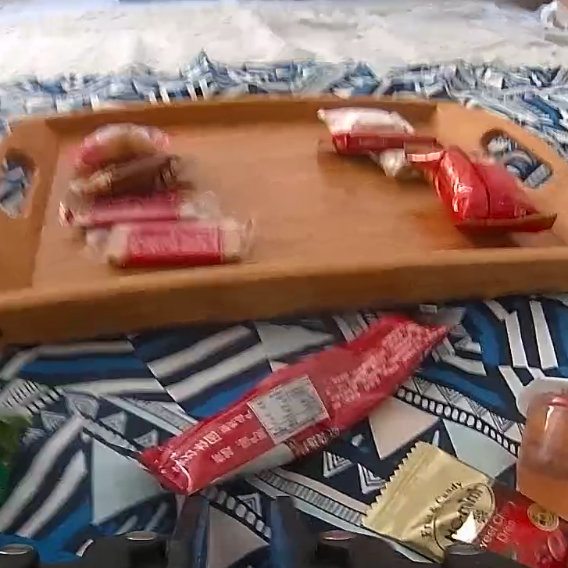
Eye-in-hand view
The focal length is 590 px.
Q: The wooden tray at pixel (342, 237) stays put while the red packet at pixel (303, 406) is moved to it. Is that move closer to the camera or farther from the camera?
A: farther
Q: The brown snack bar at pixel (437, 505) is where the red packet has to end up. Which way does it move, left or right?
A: right
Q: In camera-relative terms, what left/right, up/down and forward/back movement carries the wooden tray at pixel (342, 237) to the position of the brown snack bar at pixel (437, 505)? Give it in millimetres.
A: right by 8 mm, down by 111 mm, back by 128 mm
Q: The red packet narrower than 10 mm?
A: no
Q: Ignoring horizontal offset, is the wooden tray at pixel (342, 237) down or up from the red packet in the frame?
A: up
